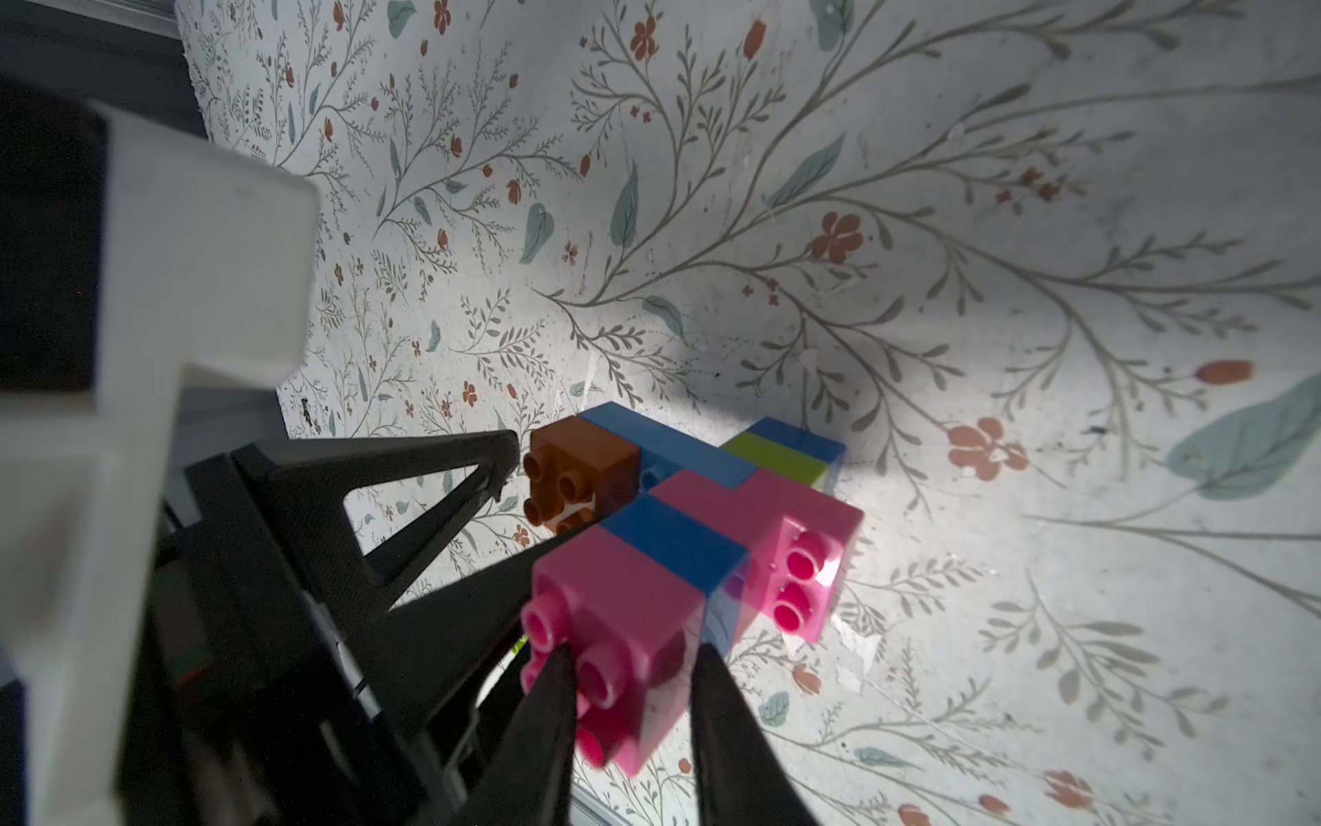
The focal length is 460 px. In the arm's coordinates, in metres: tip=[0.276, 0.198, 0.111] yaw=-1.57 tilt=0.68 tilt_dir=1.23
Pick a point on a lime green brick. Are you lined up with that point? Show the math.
Lime green brick: at (781, 460)
Going straight down, the gripper lands at: (644, 668)
Offset right in the image ≈ -0.003 m
Offset up in the image ≈ 0.019 m
Image right, in the arm's axes = (cos(yaw), sin(yaw)) = (cos(-1.57), sin(-1.57)) = (0.001, -1.000)
Image up, in the arm's axes = (-sin(yaw), cos(yaw)) = (1.000, 0.001)
Move = offset right × image right + offset up × image up = -0.003 × (0.001, -1.000) + 0.019 × (1.000, 0.001) = (0.019, 0.003) m
Target = tip + move = (0.276, 0.198) + (0.019, 0.003) = (0.295, 0.201) m
Distance to move = √(0.019² + 0.003²) = 0.019 m
Lined up (within 0.02 m)? 0.019 < 0.02, so yes
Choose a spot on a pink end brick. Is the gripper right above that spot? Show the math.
Pink end brick: at (795, 528)
Going straight down, the gripper lands at: (644, 668)
Offset right in the image ≈ 0.013 m
Offset up in the image ≈ 0.015 m
Image right, in the arm's axes = (cos(yaw), sin(yaw)) = (cos(-1.57), sin(-1.57)) = (0.001, -1.000)
Image up, in the arm's axes = (-sin(yaw), cos(yaw)) = (1.000, 0.001)
Move = offset right × image right + offset up × image up = 0.013 × (0.001, -1.000) + 0.015 × (1.000, 0.001) = (0.015, -0.013) m
Target = tip + move = (0.276, 0.198) + (0.015, -0.013) = (0.291, 0.185) m
Distance to move = √(0.015² + (-0.013)²) = 0.01985 m
Lined up (within 0.02 m)? 0.01985 < 0.02, so yes
